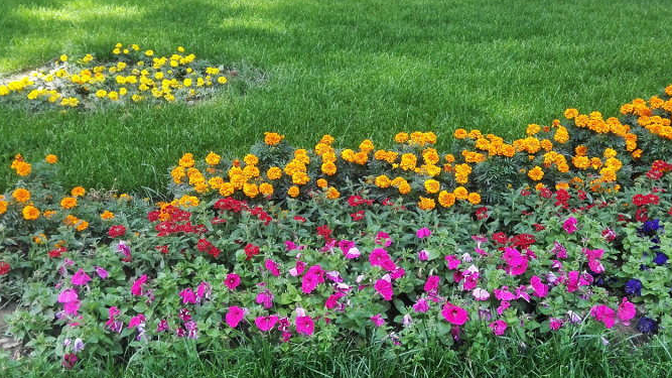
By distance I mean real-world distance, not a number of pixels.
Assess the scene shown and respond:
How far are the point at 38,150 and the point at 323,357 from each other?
2.51m

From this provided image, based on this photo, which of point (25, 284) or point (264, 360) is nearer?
point (264, 360)

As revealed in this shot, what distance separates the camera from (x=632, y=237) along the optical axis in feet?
9.35

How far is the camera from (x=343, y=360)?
93.4 inches

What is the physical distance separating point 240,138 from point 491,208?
5.57 feet

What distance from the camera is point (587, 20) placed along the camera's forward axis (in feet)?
22.4

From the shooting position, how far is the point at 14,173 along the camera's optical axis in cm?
377

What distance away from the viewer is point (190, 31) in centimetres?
613

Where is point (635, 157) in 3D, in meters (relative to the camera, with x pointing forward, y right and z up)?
(3.75, 1.70, 0.18)

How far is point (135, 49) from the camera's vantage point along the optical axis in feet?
17.8

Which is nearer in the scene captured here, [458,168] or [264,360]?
[264,360]

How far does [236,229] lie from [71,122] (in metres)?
1.92

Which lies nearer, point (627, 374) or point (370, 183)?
point (627, 374)

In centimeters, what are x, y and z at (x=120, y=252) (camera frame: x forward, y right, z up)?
(288, -91, -27)

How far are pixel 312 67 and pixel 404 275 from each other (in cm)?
309

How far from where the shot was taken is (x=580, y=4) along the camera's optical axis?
7.50 m

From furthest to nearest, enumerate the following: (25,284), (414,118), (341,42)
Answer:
(341,42)
(414,118)
(25,284)

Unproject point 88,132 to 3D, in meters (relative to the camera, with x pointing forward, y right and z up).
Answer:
(4.24, -1.55, 0.36)

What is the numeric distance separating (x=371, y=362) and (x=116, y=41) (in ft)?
14.5

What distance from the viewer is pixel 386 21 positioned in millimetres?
6667

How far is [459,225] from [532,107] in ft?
5.93

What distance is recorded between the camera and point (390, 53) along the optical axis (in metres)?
5.76

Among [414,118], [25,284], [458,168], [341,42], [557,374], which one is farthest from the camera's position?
[341,42]
